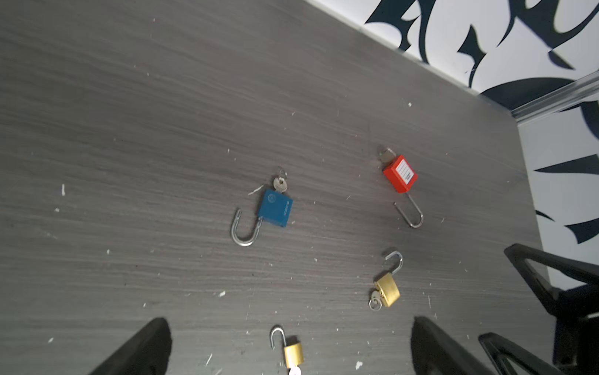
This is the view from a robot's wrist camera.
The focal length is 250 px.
Relative to the small brass padlock at x=293, y=354, how far back does the spot at x=511, y=45 sit (cm)?
28.1 centimetres

What is the distance between the camera and the spot at x=95, y=334 (cm)?
20.8 centimetres

If you stretched a string from the blue padlock at x=275, y=209 straight to the red padlock at x=400, y=174, how long would it be (cm)?
22.2 centimetres

Range to the red padlock at x=400, y=174 (cm)?
40.5 centimetres

